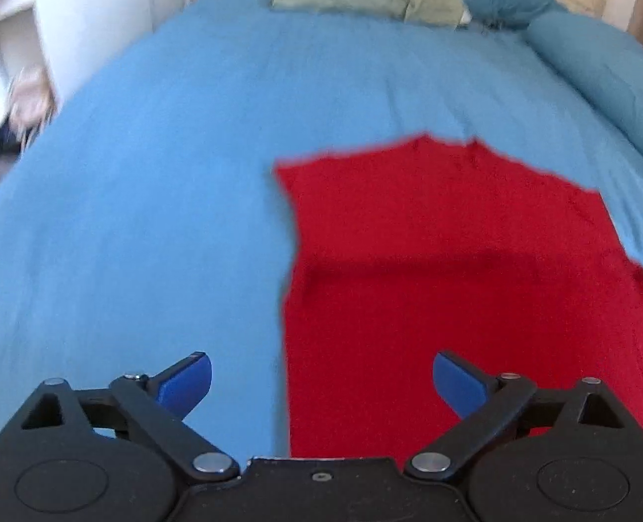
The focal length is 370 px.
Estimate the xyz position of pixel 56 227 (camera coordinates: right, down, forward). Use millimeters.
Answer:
(-283, -39, 322)

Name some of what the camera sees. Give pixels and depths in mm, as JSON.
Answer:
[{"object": "blue bedsheet", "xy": [152, 201], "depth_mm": 357}, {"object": "red garment", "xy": [475, 285], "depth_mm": 316}]

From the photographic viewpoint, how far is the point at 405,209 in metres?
0.375

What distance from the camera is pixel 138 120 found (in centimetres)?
46.3

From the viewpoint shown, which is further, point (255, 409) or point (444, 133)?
point (444, 133)

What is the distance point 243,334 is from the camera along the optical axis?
0.270 m

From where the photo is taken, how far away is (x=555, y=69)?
84.9 centimetres

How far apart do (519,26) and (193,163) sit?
4.531 ft

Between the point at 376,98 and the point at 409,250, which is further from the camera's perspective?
the point at 376,98

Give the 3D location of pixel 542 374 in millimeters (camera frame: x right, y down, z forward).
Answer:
(186, 94, 261)

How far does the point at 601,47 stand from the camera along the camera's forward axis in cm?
65.6

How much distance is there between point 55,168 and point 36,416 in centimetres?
44.6

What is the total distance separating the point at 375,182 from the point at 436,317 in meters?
0.175

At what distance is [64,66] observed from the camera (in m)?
0.641

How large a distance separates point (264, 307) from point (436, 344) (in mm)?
139

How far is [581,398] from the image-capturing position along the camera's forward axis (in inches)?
2.99

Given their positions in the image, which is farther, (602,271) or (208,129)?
(208,129)

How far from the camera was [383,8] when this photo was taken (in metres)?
0.959
